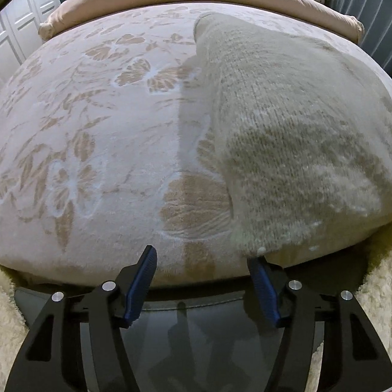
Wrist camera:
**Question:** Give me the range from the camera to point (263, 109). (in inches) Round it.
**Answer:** Roughly 3 in

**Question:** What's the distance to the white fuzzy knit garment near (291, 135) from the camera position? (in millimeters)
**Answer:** Roughly 85 mm

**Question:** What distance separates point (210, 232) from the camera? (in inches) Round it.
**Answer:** Roughly 5 in

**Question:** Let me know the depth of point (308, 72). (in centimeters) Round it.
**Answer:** Roughly 9 cm

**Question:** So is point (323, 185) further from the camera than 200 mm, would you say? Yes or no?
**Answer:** No

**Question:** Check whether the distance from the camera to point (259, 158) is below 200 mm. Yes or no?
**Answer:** Yes

